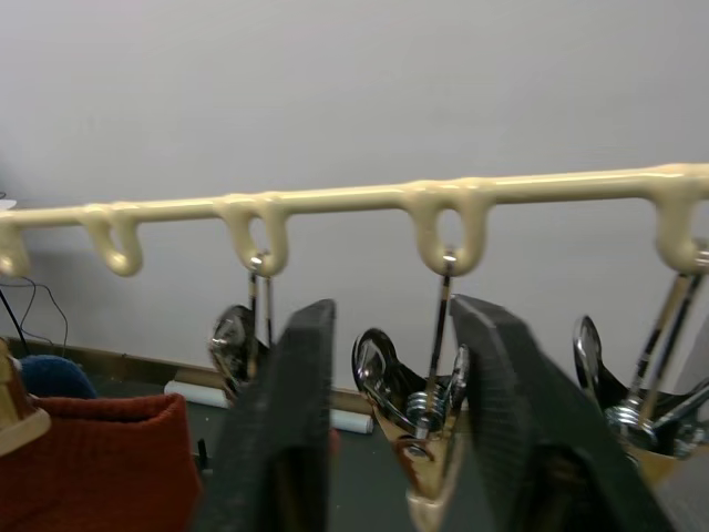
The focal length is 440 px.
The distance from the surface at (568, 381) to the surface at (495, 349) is 0.5 in.
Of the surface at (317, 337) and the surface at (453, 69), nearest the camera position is the surface at (317, 337).
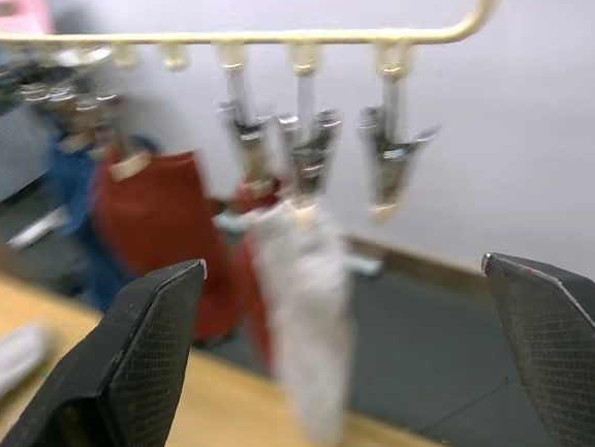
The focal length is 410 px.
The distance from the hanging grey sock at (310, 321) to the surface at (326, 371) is 1.4 in.
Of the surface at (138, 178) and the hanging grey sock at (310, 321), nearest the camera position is the hanging grey sock at (310, 321).
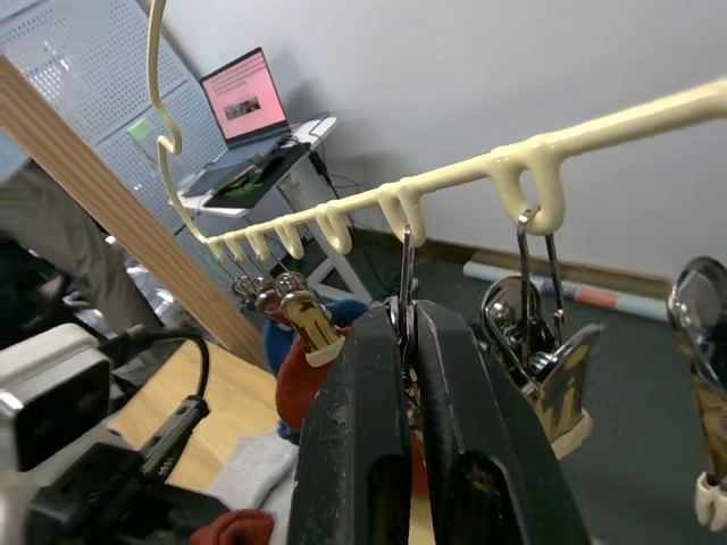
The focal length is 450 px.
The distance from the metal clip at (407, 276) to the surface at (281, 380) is 5.5 in.
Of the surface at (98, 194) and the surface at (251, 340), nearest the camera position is the surface at (98, 194).
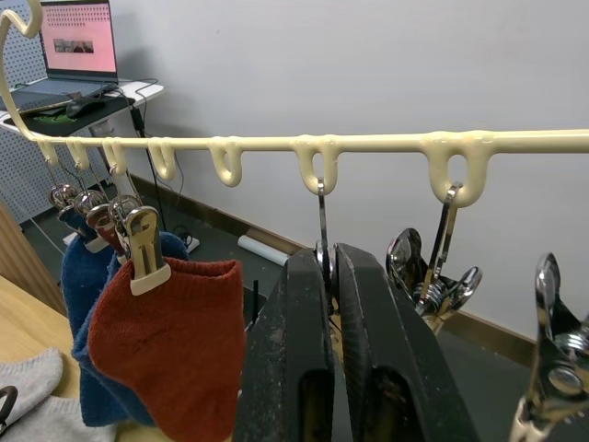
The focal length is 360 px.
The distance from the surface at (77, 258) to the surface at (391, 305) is 8.6 in.
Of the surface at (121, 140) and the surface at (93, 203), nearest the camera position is the surface at (121, 140).
